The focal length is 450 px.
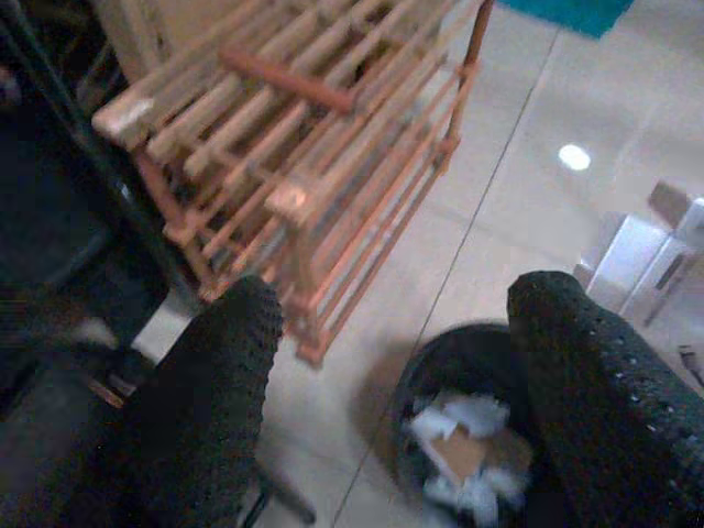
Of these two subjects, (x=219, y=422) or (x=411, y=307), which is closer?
(x=219, y=422)

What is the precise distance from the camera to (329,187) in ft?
1.266

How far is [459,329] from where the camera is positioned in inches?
20.91

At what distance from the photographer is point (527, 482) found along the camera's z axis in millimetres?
584

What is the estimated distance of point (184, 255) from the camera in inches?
24.82

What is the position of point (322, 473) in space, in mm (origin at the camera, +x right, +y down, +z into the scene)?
(-47, 317, 671)

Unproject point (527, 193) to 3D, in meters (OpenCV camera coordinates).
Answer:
(0.363, -0.149, 0.928)

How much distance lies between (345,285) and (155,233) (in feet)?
1.137

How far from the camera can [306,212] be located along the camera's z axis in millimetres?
368

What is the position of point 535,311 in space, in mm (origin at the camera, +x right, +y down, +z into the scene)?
(36, 10, 88)

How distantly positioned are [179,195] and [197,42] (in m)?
0.184

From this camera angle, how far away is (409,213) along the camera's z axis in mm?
890

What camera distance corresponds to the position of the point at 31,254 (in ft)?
1.908

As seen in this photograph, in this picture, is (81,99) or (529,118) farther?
(529,118)

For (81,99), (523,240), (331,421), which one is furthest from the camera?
(523,240)

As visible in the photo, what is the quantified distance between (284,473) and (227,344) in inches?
26.61

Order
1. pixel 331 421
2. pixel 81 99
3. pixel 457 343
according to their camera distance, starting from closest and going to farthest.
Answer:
pixel 81 99, pixel 457 343, pixel 331 421

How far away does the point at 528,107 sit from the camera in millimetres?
1040

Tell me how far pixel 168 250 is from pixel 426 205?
517 mm

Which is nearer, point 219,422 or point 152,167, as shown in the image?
point 219,422

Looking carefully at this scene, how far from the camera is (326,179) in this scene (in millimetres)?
387

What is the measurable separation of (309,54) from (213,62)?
0.340 ft

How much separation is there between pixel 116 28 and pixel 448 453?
584 millimetres
